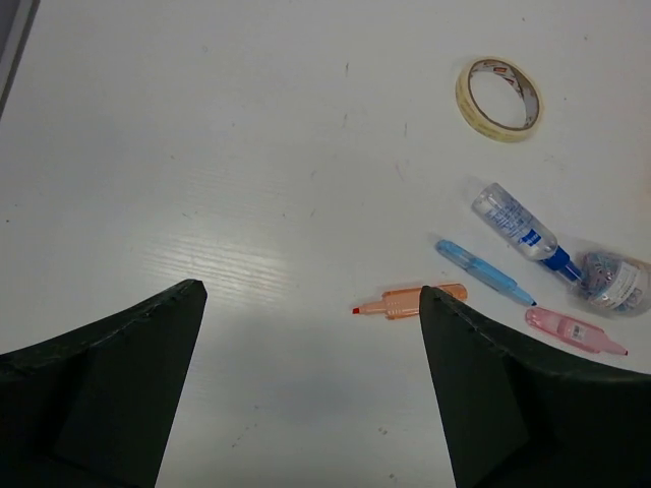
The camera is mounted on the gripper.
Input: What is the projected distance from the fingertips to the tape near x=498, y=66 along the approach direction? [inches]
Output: 13.9
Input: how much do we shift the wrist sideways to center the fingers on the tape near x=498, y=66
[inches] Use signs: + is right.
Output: +7.7
